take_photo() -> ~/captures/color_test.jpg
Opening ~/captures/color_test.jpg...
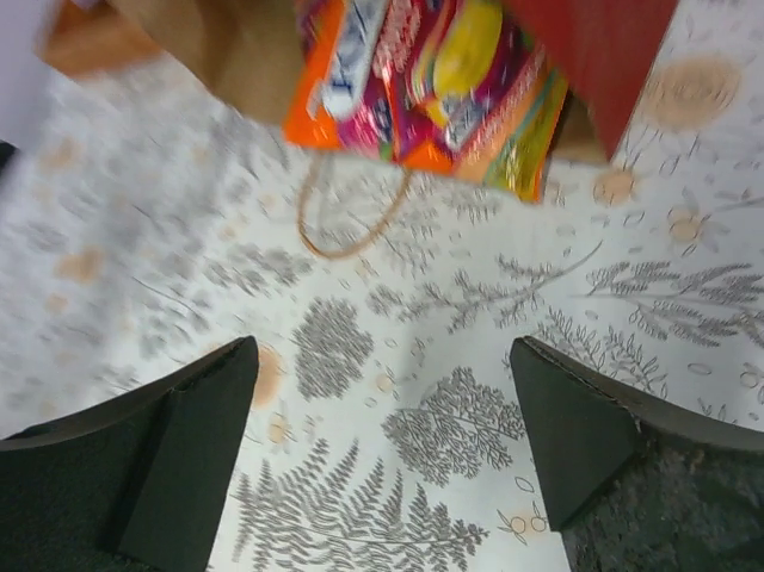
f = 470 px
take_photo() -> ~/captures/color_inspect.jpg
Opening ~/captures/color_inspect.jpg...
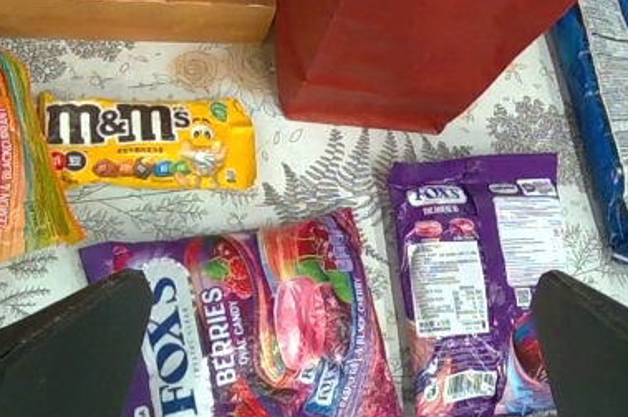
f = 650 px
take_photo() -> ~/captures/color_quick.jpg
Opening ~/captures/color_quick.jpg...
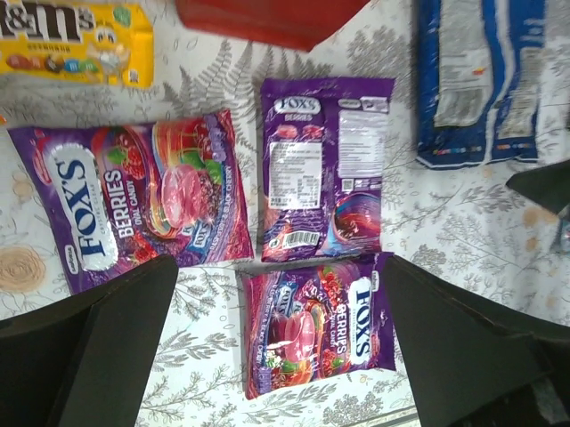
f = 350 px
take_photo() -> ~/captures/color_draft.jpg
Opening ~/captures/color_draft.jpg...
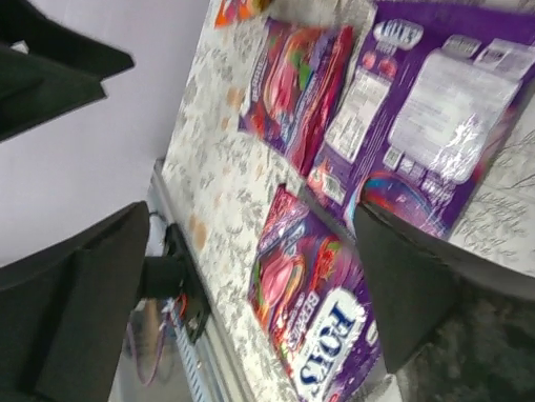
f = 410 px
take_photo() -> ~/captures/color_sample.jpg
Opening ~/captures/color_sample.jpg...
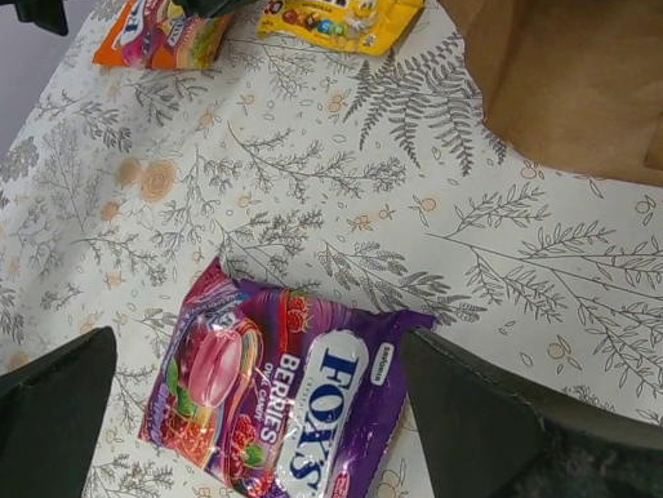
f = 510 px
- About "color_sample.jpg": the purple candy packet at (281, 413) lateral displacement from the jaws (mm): right by 13
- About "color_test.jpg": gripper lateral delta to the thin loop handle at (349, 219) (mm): left by 24
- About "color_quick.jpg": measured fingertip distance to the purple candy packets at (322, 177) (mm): 183
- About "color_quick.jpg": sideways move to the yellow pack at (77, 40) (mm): left by 145
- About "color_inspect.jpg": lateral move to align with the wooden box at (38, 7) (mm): left by 176
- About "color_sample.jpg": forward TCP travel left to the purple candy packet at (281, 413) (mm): 44
